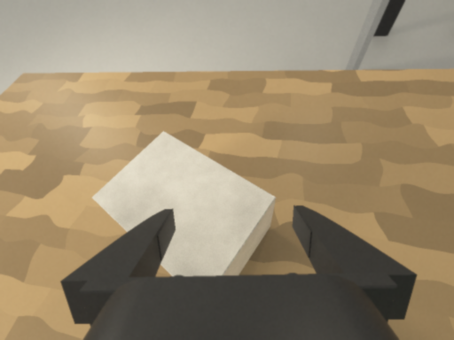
1. Would moving the gripper 70 mm in its pointing direction leave it still before the box near <198, 204>? Yes or no?
no
2. Looking at the image, how far left or right of the fingertips is the box near <198, 204>?
left 30 mm
3. Teleop check — nudging the hand 40 mm forward, would it still be short of the spot at pixel <178, 209>? Yes or no?
yes
4. does the gripper need to shift left to line up with the spot at pixel <178, 209>
Yes or no?
yes
5. Up-down offset from the TCP line to the spot at pixel <414, 297>, per the wrist camera?
down 117 mm
6. How far ahead of the fingertips, in the direction they point, is the spot at pixel <414, 297>?
~50 mm
7. Looking at the image, does the spot at pixel <282, 193> sit to the right of the end effector? Yes or no?
yes
